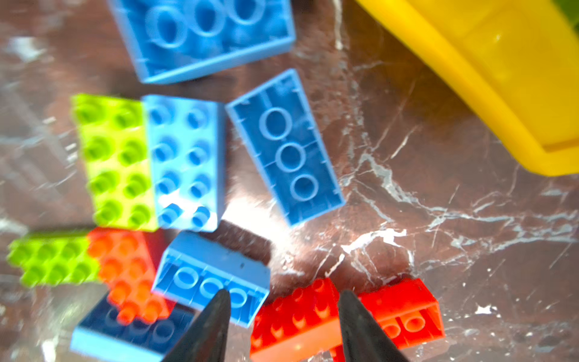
(1) Looking through the gripper camera, what's the vertical distance between the gripper's aim line and the blue brick at (270, 115)?
Options: 0.07 metres down | 0.07 metres up
Solution: 0.07 metres up
(2) How far ahead of the fingertips is the blue lego at (185, 123), measured along the gripper's pointing direction?
Solution: 0.03 metres
(3) Test item: indicate whether the red lego at (127, 253) is located left or right of the gripper.
Options: right | left
Solution: left
(4) How should the TCP move vertically in its camera image, up or down, to point straight at the yellow bin at (501, 48)?
Options: up | down
Solution: up
(5) Q: in the gripper frame, how should the end effector translate to align with the blue lego at (185, 123)?
Options: 0.04 metres right, 0.07 metres down | 0.04 metres left, 0.07 metres up | 0.04 metres right, 0.07 metres up | 0.04 metres left, 0.07 metres down
Solution: 0.04 metres left, 0.07 metres up
